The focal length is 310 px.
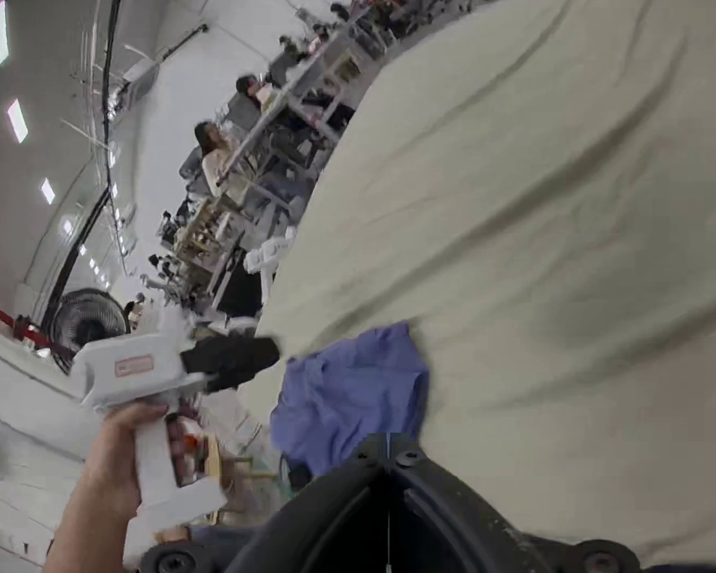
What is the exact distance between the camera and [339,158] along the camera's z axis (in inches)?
37.10

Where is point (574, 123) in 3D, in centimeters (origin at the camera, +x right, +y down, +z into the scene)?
(29.0, -23.3, 31.5)

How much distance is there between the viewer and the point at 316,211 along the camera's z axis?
0.85 meters

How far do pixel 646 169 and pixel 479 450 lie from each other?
0.35m

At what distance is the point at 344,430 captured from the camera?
1.146 ft

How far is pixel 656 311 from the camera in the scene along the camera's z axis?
6.92 inches

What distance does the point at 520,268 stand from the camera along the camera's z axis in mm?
304

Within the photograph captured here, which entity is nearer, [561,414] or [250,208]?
[561,414]

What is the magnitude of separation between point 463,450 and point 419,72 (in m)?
1.03

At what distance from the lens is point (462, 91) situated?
57.3 cm

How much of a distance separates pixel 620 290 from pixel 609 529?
20.9 centimetres

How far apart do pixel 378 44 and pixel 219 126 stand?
3.62m

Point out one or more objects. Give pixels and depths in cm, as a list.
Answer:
- shirt [349, 386]: 37.6 cm

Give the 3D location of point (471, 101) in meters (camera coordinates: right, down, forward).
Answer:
(0.219, -0.379, 0.524)

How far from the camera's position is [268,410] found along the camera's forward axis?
1.884 feet

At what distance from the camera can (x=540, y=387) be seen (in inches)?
9.23

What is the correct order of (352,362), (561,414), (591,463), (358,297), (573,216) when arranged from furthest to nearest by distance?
(358,297) > (352,362) > (573,216) > (561,414) > (591,463)

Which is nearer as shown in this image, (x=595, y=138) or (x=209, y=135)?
(x=595, y=138)
